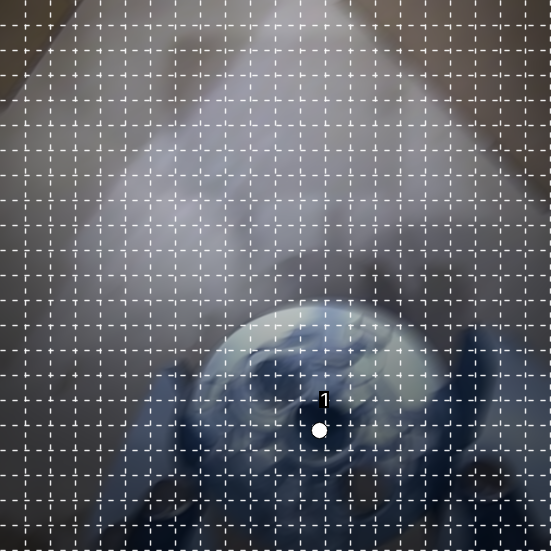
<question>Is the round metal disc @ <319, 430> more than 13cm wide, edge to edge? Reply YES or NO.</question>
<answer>NO</answer>
